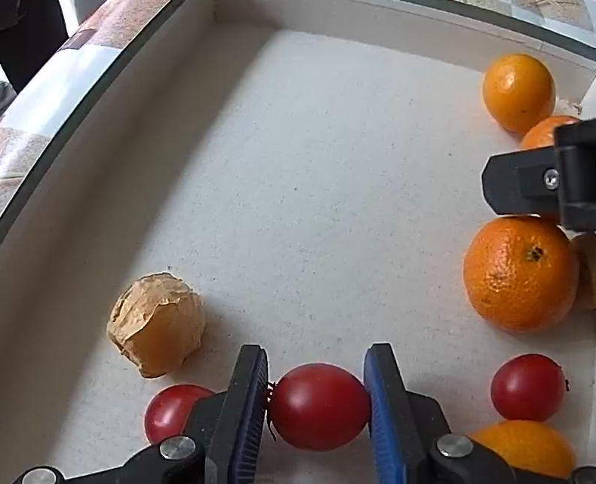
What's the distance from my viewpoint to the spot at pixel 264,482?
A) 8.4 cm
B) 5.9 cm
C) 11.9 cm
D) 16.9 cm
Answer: C) 11.9 cm
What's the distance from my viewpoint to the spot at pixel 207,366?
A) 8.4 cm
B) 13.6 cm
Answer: B) 13.6 cm
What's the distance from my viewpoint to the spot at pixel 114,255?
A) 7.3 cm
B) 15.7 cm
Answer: B) 15.7 cm
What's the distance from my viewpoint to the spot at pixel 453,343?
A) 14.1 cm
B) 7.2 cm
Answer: A) 14.1 cm
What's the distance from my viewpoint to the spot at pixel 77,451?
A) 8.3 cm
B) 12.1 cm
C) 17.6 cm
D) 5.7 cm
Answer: B) 12.1 cm
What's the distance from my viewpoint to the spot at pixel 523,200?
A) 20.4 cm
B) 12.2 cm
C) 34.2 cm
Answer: B) 12.2 cm
